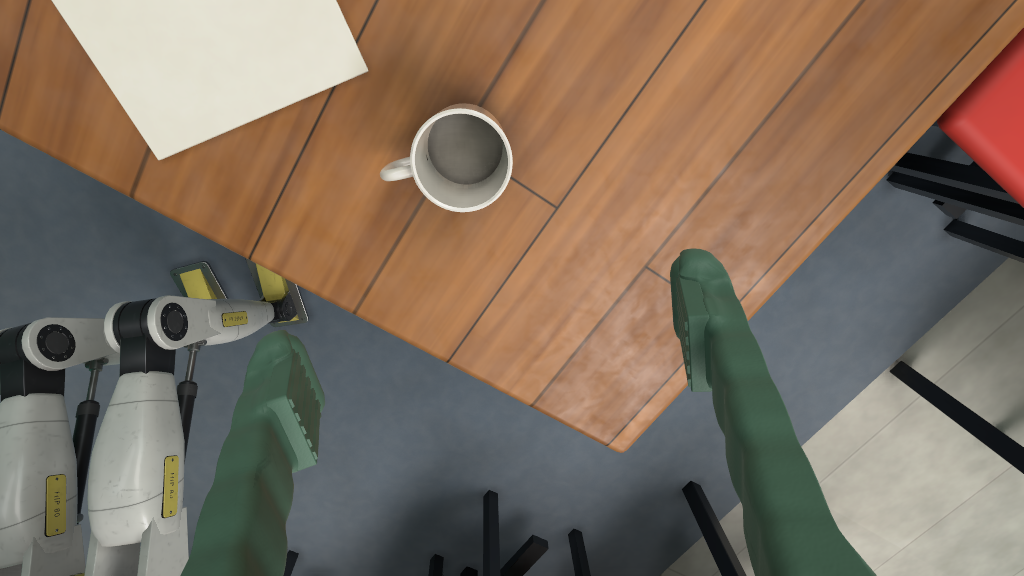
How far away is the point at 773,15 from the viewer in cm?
49.2

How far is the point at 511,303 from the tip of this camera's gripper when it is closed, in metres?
0.43

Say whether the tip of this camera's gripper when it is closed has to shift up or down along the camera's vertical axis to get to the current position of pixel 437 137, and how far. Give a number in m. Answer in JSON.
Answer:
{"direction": "up", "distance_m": 0.170}

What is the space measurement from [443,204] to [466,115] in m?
0.12

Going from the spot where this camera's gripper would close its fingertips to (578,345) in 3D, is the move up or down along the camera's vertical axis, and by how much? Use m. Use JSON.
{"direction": "down", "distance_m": 0.058}

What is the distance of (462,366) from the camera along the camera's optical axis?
2.098ft

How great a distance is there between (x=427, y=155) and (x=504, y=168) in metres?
0.09

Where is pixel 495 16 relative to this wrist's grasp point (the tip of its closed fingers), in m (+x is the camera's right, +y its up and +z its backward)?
(-0.009, 0.275, -0.305)

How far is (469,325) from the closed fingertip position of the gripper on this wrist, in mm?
443

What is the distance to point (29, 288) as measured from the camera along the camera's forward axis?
4.356ft

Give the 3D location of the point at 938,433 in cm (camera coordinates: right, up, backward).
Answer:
(145.6, -49.7, -170.9)

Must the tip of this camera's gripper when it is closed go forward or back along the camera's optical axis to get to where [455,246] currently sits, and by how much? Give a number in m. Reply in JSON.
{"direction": "forward", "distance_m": 0.397}

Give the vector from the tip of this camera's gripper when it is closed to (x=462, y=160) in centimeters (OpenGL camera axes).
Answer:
(-4.5, 14.9, -35.2)

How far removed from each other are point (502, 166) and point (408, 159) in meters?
0.10

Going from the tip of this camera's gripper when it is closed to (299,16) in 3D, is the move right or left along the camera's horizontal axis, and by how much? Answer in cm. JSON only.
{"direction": "left", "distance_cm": 19.2}

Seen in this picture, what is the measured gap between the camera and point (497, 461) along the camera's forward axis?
1648 mm

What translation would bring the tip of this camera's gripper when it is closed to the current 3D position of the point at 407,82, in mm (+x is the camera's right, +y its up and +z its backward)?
(-97, 220, -325)

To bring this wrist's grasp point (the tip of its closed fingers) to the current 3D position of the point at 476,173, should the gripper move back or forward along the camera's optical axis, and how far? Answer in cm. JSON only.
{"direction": "forward", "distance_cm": 35.9}

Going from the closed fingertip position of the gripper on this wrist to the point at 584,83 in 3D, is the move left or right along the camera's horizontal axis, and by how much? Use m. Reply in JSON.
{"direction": "right", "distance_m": 0.081}

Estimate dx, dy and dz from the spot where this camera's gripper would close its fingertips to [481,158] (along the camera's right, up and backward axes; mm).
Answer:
(-25, 151, -352)
